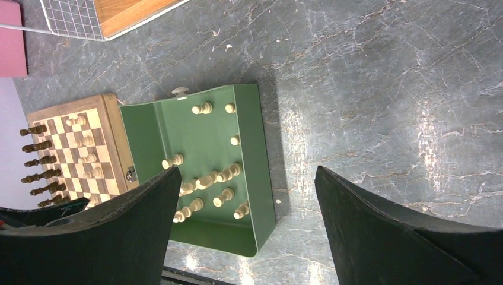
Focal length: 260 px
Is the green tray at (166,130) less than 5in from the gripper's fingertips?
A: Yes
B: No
B
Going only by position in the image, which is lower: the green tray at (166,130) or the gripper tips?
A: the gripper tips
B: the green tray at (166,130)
A
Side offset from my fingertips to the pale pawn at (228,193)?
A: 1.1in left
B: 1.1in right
A
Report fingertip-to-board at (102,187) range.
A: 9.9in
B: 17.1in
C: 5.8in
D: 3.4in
B
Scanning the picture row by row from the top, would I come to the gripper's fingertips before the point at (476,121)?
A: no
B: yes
A
